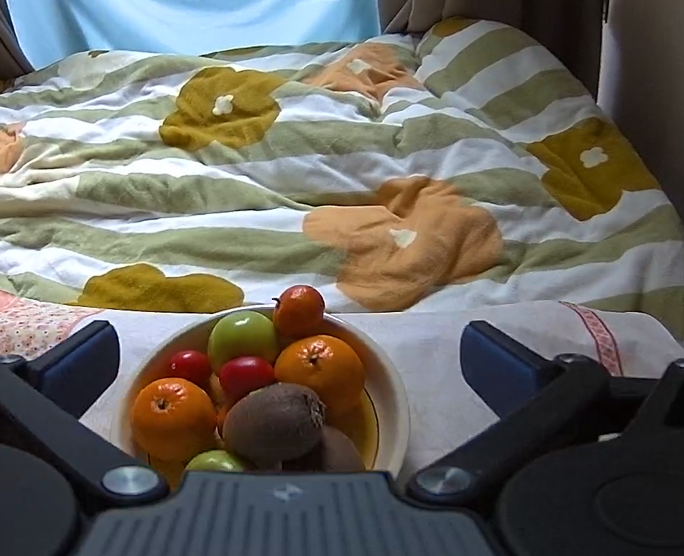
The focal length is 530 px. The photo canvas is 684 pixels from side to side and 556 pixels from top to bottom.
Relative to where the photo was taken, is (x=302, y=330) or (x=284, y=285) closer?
(x=302, y=330)

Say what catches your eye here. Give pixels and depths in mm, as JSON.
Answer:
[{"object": "bed", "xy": [250, 182], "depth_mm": 857}, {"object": "small orange", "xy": [300, 311], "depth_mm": 370}, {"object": "kiwi", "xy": [275, 422], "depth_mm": 294}]

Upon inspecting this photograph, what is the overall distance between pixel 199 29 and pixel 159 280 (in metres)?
0.99

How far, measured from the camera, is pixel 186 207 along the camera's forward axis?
83.9cm

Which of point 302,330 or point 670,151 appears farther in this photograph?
point 670,151

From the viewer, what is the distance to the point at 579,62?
125.8 centimetres

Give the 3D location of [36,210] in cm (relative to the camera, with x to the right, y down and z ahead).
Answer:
(-54.7, -10.9, 84.5)

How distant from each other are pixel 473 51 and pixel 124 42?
1.04 metres

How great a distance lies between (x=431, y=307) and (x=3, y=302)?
0.51 metres

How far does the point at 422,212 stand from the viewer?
782mm

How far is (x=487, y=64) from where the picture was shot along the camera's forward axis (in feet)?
3.29

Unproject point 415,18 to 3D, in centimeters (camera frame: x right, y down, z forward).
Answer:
(18.8, -60.9, 116.1)

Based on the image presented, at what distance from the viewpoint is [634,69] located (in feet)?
3.54

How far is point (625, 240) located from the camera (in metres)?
0.67

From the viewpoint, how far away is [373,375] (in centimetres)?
37.2

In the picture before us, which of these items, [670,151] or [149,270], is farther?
[670,151]

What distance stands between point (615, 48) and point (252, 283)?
3.593 feet

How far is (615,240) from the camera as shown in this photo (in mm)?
686
